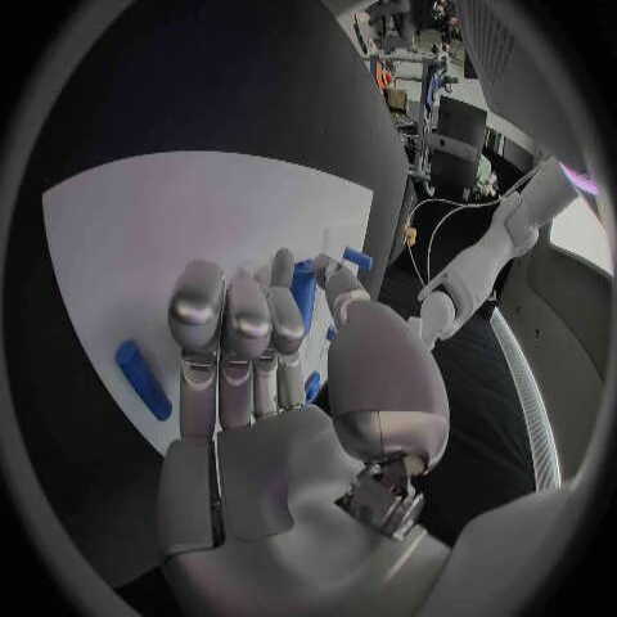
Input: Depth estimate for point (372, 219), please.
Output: About 339mm.
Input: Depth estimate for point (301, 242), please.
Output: About 174mm.
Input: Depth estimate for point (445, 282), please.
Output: About 328mm.
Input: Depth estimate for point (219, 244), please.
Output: About 106mm.
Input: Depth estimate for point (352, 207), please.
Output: About 242mm.
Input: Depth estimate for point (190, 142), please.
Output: About 68mm.
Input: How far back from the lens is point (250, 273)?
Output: About 136mm.
